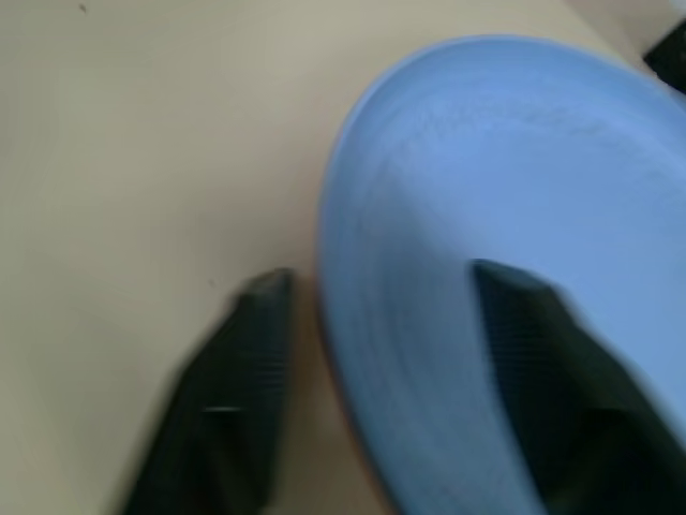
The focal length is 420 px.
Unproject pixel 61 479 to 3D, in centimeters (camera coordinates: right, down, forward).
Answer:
(-5.7, 4.5, 8.5)

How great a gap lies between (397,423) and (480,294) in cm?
3.5

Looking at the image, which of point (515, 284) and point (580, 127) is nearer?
point (515, 284)

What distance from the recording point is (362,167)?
0.439ft

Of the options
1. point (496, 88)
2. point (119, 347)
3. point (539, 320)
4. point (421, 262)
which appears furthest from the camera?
point (496, 88)

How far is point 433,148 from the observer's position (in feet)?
0.504

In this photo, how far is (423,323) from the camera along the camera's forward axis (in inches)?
4.76

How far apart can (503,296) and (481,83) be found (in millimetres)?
112

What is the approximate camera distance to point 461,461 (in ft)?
0.327

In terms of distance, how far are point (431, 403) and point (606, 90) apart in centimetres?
15.4

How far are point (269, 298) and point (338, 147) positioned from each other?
58 millimetres

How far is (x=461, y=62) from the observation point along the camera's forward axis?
158mm

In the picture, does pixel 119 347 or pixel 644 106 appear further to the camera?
pixel 644 106

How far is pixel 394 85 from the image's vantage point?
0.138 m

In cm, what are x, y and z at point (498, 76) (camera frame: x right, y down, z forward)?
(6.4, -7.2, 17.0)

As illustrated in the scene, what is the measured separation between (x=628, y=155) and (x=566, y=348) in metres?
0.157

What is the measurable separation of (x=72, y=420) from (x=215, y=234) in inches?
2.22

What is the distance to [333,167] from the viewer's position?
12.6cm

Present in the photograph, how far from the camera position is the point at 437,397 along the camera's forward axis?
109 mm

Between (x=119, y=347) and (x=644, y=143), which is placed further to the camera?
(x=644, y=143)

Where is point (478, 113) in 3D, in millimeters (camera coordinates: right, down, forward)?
(55, -57, 168)

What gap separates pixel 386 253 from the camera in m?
0.128

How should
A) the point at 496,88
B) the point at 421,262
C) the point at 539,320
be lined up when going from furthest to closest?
the point at 496,88 → the point at 421,262 → the point at 539,320
